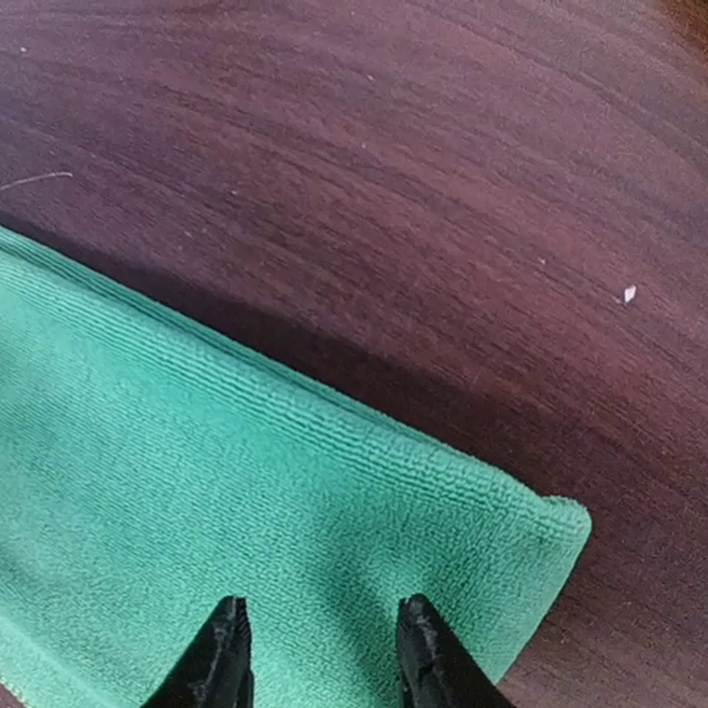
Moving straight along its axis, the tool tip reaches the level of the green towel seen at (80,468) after 4.4 cm.
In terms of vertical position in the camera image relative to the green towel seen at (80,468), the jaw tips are further down.
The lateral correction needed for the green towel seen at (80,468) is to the left.
